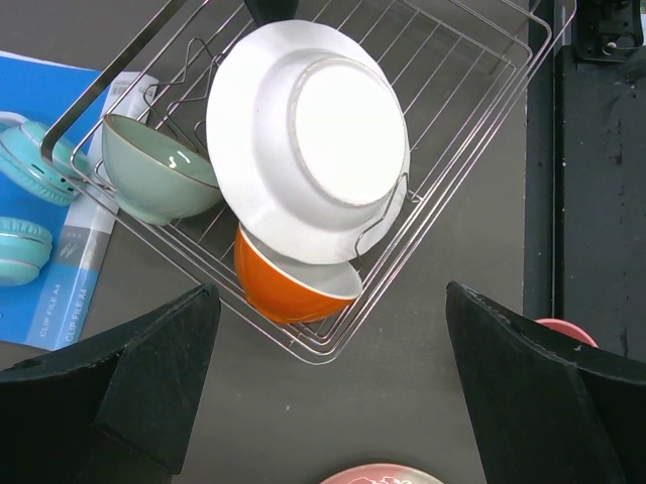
Which way is the blue book located at (43, 313), left or right of the gripper jaws? Looks like left.
Which way is the bowl located at (163, 182), left or right of the gripper jaws? Looks like left.
Which way is the white plate located at (308, 241), left or right of the gripper jaws? Looks like left.
How far forward, along the gripper's axis, is the bowl located at (163, 182) from the tips of the jaws (centimeters)? 14.5 cm forward.
Approach-axis distance from fingertips to the blue book located at (43, 313), please. I need it in centimeters. Around 11.6 cm forward.
How far forward until the jaws are level with the white plate located at (308, 241) (centimeters)? About 12.0 cm along the axis.
